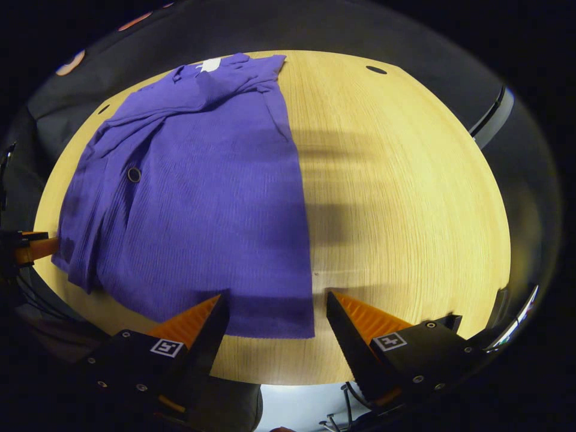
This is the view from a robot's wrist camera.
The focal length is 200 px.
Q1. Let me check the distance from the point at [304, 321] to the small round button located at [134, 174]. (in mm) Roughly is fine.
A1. About 234 millimetres.

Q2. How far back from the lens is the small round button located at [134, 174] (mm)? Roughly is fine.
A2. About 155 millimetres.

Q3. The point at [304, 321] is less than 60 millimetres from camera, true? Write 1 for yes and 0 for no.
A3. 0

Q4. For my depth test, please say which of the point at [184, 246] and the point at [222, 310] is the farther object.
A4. The point at [184, 246].

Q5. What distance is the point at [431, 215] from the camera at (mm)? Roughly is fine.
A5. About 161 millimetres.

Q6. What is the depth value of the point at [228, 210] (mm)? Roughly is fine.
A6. About 158 millimetres.

